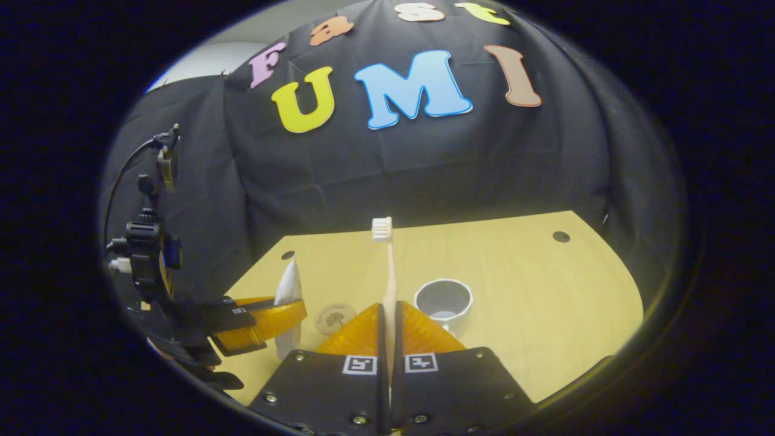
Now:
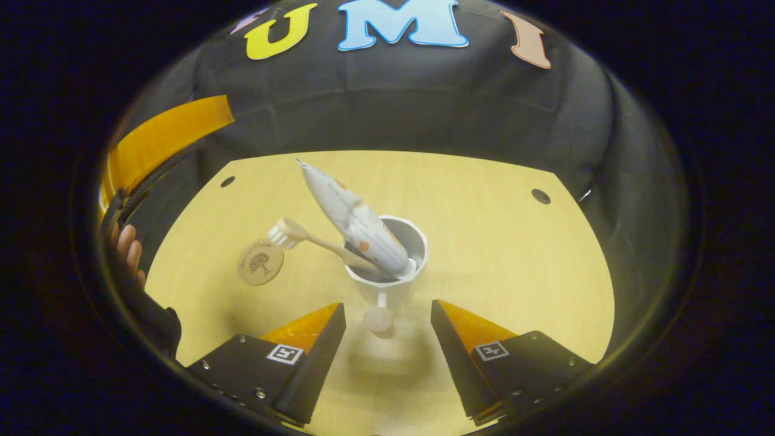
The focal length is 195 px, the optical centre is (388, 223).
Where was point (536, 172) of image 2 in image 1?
[554, 215]
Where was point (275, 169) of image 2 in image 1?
[334, 244]
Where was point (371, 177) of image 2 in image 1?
[420, 249]
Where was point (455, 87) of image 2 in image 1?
[472, 157]
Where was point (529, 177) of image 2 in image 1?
[549, 222]
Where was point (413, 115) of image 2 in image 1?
[443, 188]
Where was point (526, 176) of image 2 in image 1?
[546, 222]
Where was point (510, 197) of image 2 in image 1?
[534, 245]
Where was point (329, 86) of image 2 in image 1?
[369, 169]
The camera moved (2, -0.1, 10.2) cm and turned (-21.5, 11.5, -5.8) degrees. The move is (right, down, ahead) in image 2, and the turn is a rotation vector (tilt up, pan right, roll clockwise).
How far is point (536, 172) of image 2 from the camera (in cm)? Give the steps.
Same point in image 1: (554, 215)
Lens distortion: too large to triangulate
Estimated depth ≈ 46.5 cm
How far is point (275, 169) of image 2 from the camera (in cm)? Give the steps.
Same point in image 1: (334, 244)
Lens distortion: too large to triangulate
Estimated depth ≈ 48.1 cm
